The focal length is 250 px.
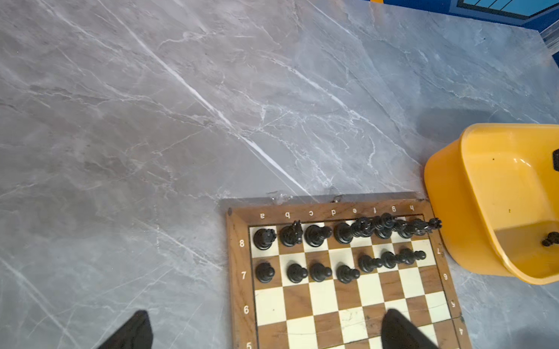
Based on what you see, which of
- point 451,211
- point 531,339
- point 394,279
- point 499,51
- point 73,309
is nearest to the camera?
point 73,309

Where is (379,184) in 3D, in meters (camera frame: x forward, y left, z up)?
(0.316, -0.121, -0.012)

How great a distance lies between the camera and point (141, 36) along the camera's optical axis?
27.8 centimetres

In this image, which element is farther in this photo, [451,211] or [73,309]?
[451,211]

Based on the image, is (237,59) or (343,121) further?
(343,121)

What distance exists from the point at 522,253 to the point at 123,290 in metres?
0.471

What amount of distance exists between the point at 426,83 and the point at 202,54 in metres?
0.338

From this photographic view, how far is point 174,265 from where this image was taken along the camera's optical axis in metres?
0.216

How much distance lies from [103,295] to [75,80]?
0.625 feet

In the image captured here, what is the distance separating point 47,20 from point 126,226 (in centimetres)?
21.9

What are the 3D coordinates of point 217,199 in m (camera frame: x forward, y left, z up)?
(0.247, 0.062, -0.024)

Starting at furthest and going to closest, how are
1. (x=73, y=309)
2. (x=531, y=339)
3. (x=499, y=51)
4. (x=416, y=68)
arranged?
(x=499, y=51) → (x=416, y=68) → (x=531, y=339) → (x=73, y=309)

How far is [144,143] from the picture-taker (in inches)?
9.52

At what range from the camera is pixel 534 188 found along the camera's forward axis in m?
0.401

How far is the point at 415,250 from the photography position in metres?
0.283

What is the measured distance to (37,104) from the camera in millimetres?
222

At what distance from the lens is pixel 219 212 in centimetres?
24.3

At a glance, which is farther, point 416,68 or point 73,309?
point 416,68

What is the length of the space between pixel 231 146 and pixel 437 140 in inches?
11.62

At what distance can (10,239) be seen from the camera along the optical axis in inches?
7.31

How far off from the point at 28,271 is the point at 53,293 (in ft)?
0.080

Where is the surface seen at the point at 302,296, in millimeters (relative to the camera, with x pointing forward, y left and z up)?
(227, -20, -103)

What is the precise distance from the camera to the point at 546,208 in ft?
1.291
